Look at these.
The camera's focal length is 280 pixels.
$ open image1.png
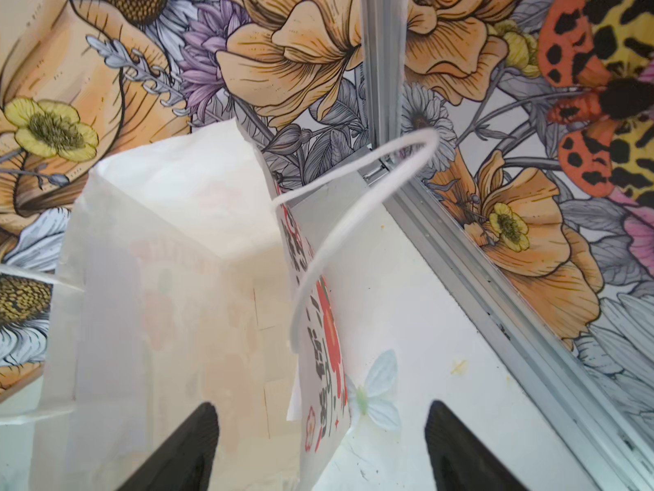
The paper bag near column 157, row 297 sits 8.6 inches from the camera.
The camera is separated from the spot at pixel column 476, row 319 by 13.9 inches.
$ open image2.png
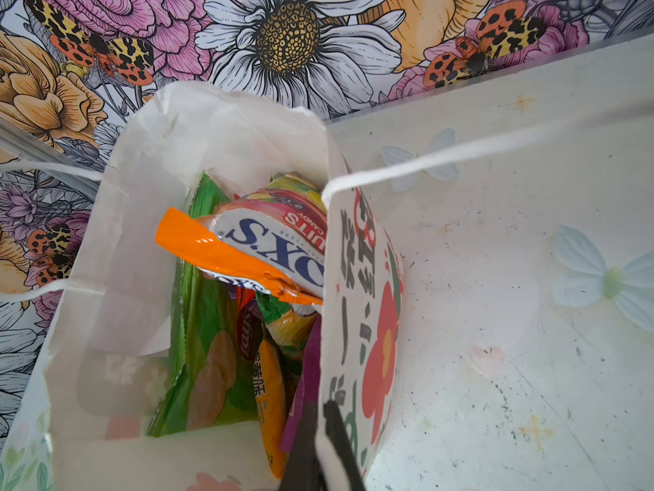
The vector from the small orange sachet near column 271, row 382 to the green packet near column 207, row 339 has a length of 2.1 inches.
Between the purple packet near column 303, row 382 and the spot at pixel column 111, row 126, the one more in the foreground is the purple packet near column 303, row 382.
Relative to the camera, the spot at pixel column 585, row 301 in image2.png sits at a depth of 10.9 inches.
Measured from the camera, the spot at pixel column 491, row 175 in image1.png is 12.7 inches away.
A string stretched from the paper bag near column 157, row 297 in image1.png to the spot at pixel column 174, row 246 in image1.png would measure 1.9 inches.
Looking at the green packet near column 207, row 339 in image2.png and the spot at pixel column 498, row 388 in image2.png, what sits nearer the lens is the green packet near column 207, row 339 in image2.png.
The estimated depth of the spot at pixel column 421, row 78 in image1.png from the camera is 13.6 inches.
